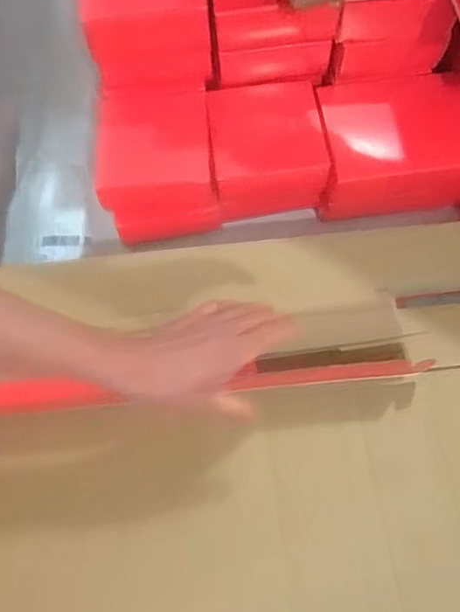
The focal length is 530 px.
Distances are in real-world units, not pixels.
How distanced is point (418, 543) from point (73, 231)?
1.682ft

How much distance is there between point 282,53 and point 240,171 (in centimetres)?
13.7

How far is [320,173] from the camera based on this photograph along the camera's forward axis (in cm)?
55.3

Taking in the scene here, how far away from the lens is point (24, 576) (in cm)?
52.5

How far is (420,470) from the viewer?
570 mm

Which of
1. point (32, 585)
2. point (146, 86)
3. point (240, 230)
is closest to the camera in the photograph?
point (32, 585)

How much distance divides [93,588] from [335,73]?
57.6 centimetres

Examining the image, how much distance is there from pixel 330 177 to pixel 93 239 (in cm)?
30.2

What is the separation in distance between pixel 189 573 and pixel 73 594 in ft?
0.350

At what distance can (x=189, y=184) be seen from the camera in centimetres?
54.9

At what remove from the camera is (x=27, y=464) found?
21.60 inches

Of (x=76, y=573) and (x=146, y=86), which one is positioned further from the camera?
(x=146, y=86)

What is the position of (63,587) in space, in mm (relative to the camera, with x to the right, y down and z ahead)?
(-153, 253, 526)

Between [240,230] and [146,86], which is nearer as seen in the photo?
[146,86]

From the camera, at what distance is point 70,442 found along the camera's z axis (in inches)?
21.72

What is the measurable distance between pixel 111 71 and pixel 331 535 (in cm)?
53.1

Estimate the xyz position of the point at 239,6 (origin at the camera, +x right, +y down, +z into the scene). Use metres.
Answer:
(0.009, -0.284, 0.473)

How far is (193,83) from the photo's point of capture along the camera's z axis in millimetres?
584

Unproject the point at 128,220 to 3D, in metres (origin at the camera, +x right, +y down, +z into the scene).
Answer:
(-0.113, -0.099, 0.591)

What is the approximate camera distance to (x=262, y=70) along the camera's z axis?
1.890 feet

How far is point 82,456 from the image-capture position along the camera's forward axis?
21.61 inches

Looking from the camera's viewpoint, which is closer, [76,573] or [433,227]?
[76,573]

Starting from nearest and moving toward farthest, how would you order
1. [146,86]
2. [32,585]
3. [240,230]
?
[32,585] → [146,86] → [240,230]
